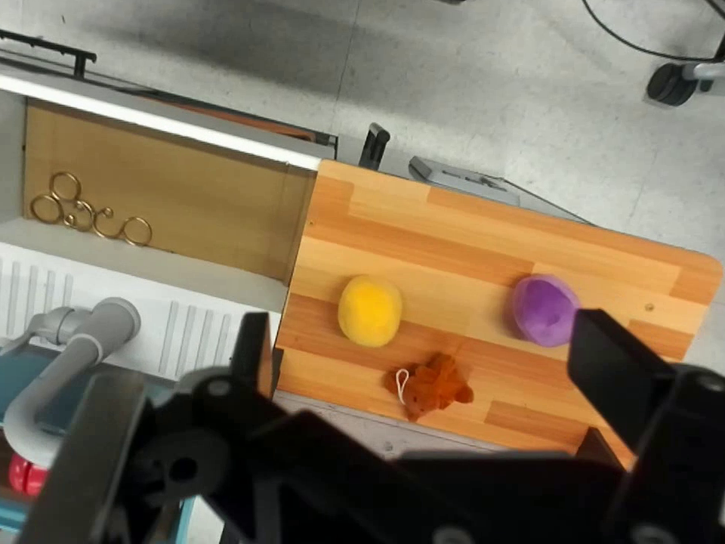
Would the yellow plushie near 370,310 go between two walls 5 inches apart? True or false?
True
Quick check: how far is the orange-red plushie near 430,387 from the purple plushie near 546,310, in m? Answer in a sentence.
The distance from the orange-red plushie near 430,387 to the purple plushie near 546,310 is 0.131 meters.
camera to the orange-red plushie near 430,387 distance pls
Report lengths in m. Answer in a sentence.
From the lens, the orange-red plushie near 430,387 is about 0.540 meters away.
